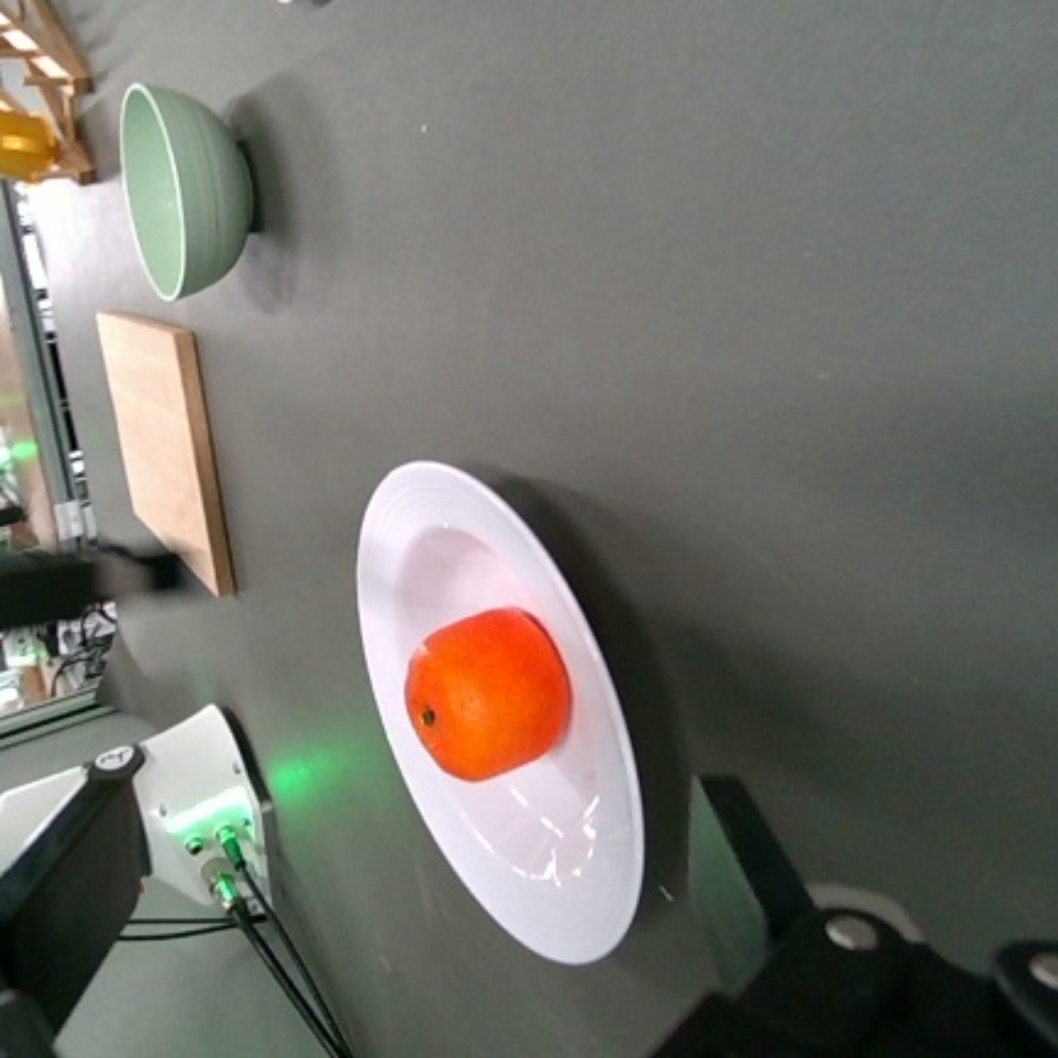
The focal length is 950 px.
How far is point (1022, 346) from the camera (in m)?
0.214
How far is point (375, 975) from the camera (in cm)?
73.4
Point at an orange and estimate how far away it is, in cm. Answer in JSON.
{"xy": [486, 677], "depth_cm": 37.5}
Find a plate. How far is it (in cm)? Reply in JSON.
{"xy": [544, 843], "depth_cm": 41.9}
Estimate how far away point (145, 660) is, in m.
1.344
